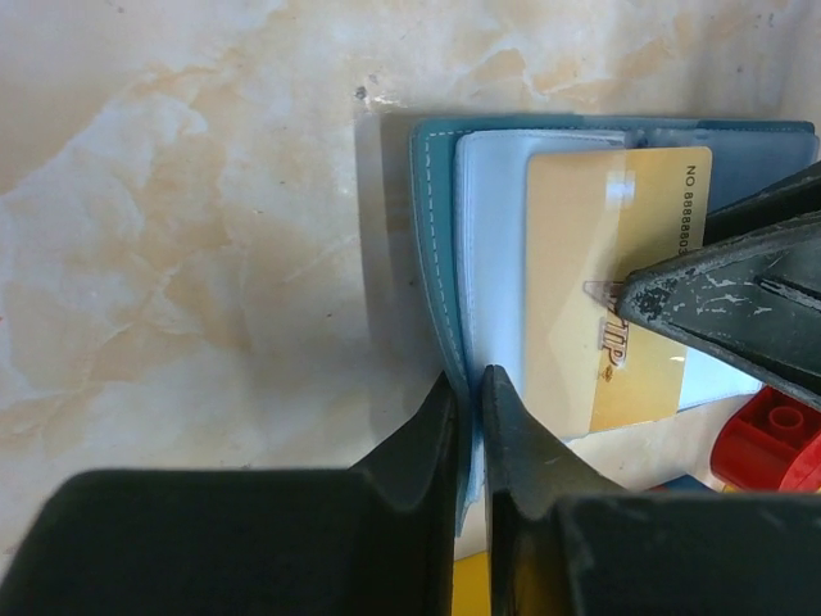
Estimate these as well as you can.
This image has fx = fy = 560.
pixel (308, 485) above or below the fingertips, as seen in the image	Below.
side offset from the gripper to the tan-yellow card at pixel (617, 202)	Right by 3.9 centimeters.
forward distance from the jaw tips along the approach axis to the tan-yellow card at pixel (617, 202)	3.7 centimeters.
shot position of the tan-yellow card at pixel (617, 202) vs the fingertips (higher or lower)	Higher.
